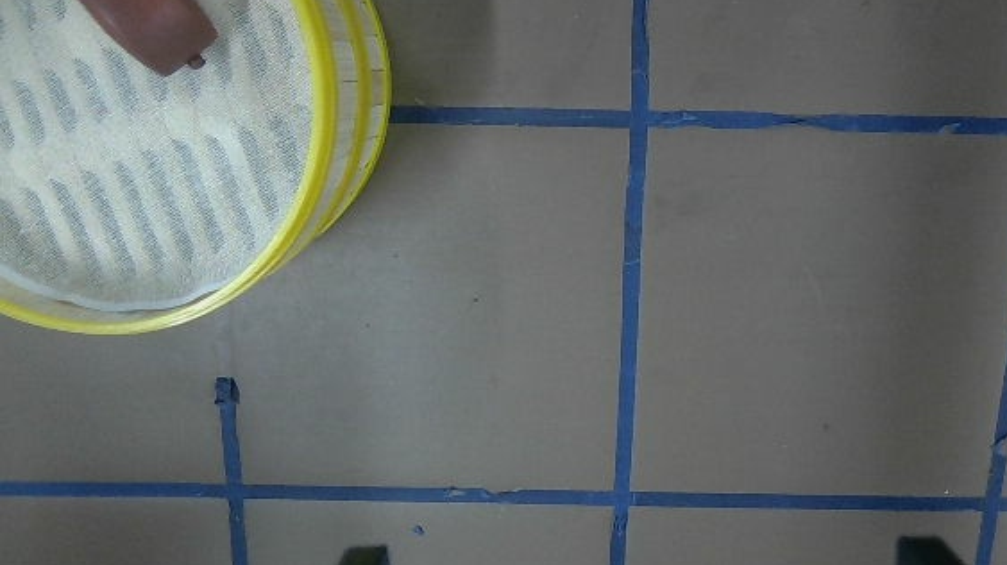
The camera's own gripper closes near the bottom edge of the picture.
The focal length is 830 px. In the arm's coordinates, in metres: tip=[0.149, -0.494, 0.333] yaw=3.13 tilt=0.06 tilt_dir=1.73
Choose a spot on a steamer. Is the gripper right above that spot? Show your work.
Steamer: at (344, 101)
Going straight down, the gripper lands at: (594, 270)
Error right in the image ≈ -0.113 m
Error up in the image ≈ 0.098 m
Image right, in the arm's axes = (cos(yaw), sin(yaw)) = (cos(3.13), sin(3.13)) = (-1.000, 0.012)
Image up, in the arm's axes = (-sin(yaw), cos(yaw)) = (-0.012, -1.000)
Move = error right * image right + error up * image up = -0.113 * (-1.000, 0.012) + 0.098 * (-0.012, -1.000) = (0.112, -0.099) m
New position = tip + move = (0.149, -0.494) + (0.112, -0.099) = (0.261, -0.593) m
Length of the move = sqrt(0.112^2 + (-0.099)^2) = 0.149 m
Lined up (within 0.02 m)? 0.149 >= 0.02, so no
